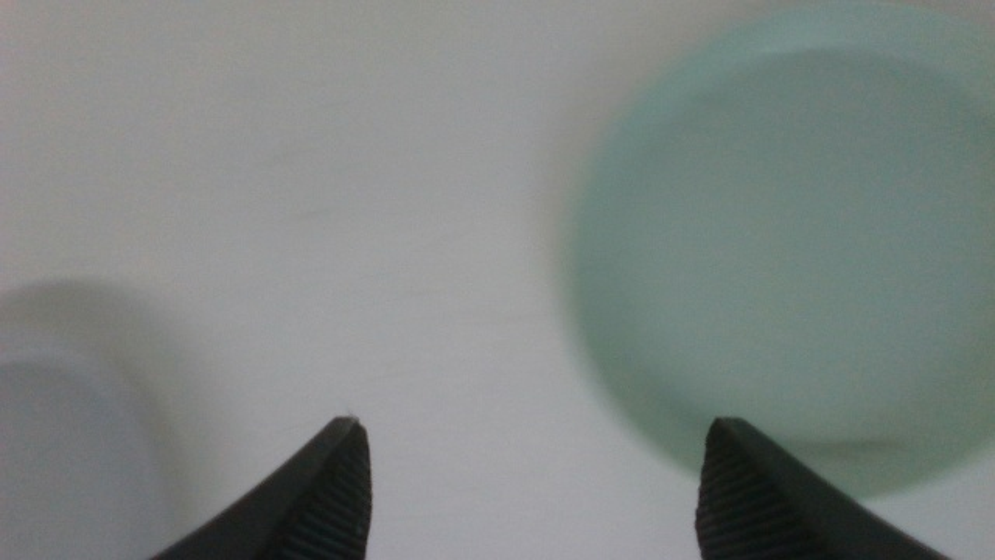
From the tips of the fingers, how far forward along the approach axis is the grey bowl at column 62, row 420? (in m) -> 0.184 metres
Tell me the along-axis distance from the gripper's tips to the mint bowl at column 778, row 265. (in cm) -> 16.4 centimetres
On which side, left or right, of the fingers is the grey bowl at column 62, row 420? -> left
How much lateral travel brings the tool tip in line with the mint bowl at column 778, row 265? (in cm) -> right 10.3 centimetres
